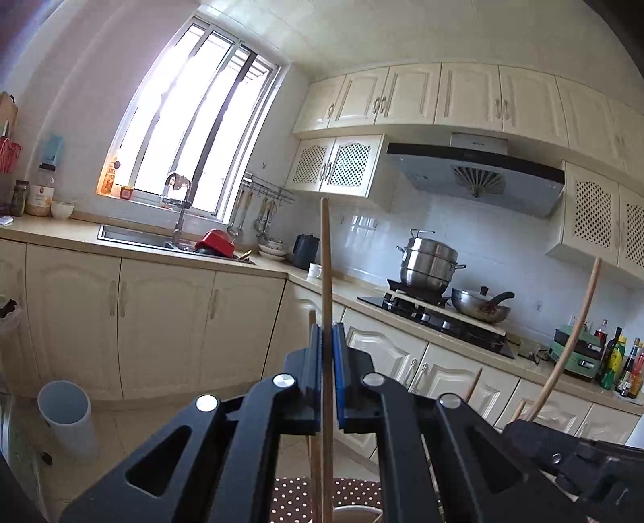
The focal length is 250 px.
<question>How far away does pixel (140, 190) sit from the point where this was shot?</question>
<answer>42.2 inches.</answer>
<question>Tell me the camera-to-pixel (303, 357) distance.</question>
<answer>3.6 inches.</answer>
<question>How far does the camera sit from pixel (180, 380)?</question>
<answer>37.2 inches.</answer>
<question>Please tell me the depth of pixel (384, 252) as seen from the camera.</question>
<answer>63.0 inches.</answer>
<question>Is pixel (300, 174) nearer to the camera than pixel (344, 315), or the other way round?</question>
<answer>Pixel (344, 315).</answer>
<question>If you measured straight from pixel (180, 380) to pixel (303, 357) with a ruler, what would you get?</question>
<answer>46.9 inches.</answer>
